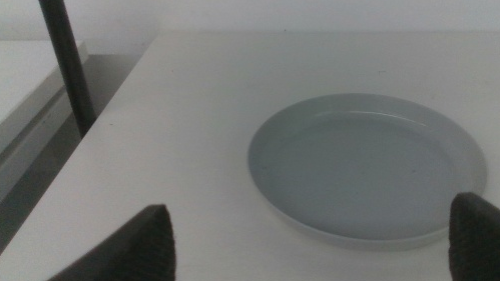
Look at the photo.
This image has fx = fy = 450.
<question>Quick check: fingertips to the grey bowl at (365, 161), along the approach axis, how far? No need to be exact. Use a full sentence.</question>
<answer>The gripper's remaining advance to be level with the grey bowl at (365, 161) is 25 centimetres.</answer>
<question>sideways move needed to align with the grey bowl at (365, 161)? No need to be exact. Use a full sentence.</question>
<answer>The lateral shift required before the jaws line up with the grey bowl at (365, 161) is 5 centimetres to the right.</answer>
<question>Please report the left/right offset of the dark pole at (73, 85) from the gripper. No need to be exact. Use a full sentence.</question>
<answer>To line the gripper up with the dark pole at (73, 85), it needs to move 21 centimetres to the left.</answer>
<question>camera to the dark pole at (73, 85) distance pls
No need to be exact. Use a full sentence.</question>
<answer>Measured from the camera, the dark pole at (73, 85) is 41 centimetres away.</answer>
